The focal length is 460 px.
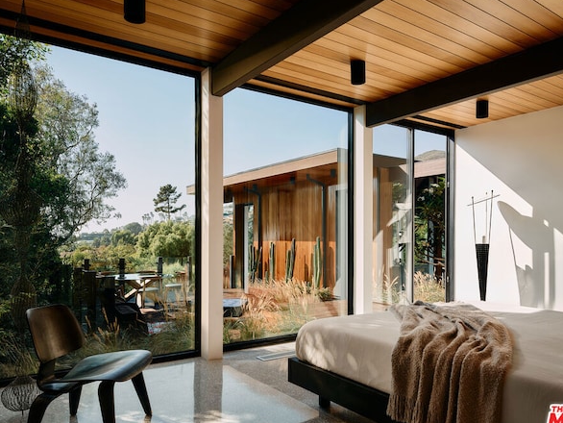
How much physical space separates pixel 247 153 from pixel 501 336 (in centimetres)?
300

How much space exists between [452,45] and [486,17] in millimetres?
510

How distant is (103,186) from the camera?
390 centimetres

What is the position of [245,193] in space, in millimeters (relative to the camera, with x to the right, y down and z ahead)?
(-370, -183, 4778)

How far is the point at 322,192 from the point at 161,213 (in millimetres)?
1912

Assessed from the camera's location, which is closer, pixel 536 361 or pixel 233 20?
pixel 536 361

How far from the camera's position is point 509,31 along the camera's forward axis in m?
3.47

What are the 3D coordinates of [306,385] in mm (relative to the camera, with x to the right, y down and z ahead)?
(167, 1135, 3033)

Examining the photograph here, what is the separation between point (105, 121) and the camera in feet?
12.9

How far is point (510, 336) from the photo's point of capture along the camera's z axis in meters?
2.63

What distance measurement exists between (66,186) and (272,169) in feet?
6.60

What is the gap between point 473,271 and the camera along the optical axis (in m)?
6.10

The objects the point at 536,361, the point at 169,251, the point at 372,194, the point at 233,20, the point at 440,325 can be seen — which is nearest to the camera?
the point at 536,361

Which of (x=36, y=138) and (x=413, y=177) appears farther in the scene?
(x=413, y=177)

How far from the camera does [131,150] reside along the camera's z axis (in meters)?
4.06

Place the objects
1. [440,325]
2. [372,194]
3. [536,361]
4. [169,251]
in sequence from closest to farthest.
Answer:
[536,361], [440,325], [169,251], [372,194]

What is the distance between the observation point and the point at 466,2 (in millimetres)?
3064

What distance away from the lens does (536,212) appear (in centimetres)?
546

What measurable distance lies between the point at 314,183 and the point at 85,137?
245cm

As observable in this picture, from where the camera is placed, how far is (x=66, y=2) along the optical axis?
125 inches

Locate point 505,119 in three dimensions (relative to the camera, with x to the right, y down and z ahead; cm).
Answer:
(284, -116, 580)

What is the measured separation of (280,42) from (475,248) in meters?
4.16

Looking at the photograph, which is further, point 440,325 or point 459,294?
point 459,294
